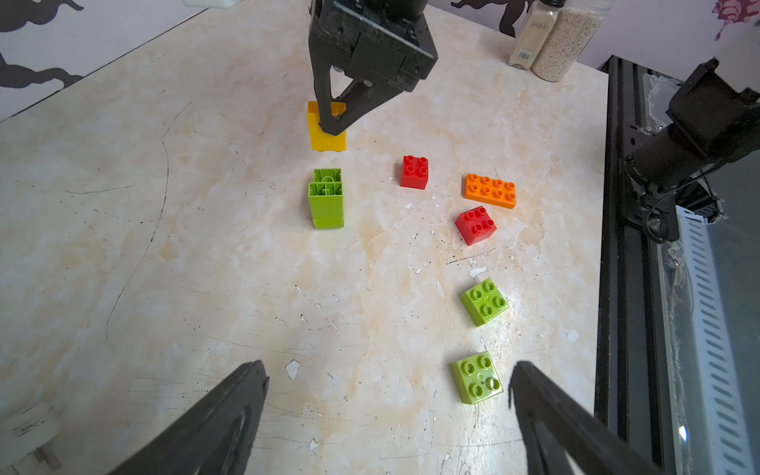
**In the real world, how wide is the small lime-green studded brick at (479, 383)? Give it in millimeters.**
35mm

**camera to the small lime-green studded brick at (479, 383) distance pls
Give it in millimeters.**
224mm

